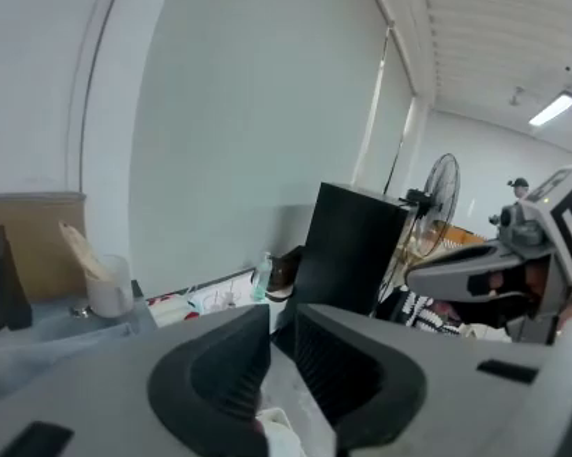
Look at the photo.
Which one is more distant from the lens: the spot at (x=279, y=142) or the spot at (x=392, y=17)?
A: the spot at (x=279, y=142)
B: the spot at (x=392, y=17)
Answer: B
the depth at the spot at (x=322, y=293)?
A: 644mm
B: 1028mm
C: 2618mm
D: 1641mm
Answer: B
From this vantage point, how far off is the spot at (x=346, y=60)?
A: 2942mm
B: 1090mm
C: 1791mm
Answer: B
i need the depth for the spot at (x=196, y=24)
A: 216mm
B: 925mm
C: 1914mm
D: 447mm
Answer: D
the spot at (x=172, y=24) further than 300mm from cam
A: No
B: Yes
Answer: B
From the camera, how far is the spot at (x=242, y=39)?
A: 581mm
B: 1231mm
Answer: A
